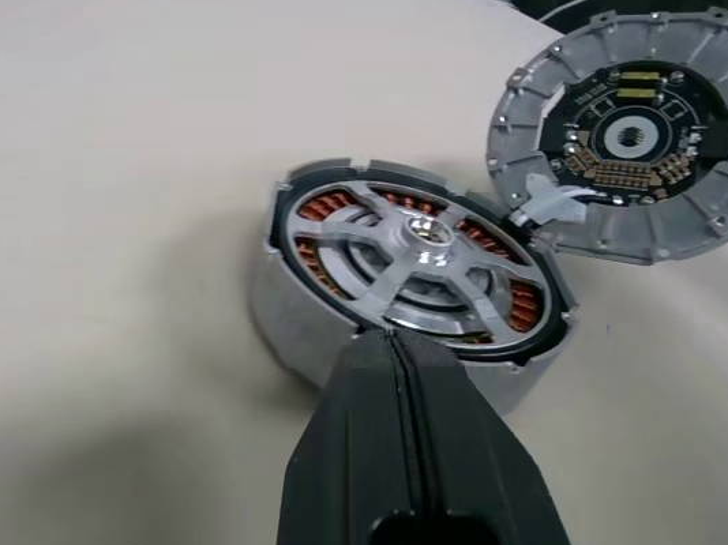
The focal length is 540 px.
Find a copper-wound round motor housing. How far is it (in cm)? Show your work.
Position in the image: (376, 245)
Edges: (260, 259), (573, 307)
Size in the image = √((573 − 260)² + (307 − 259)²) = 317 px
Actual size ≈ 8.9 cm
Distance from the camera = focal length × actual size ÷ size in the image = 540 × 8.9 ÷ 317 = 15.2 cm
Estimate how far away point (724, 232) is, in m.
0.146
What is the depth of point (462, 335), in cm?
13.1
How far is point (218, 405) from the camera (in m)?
0.131
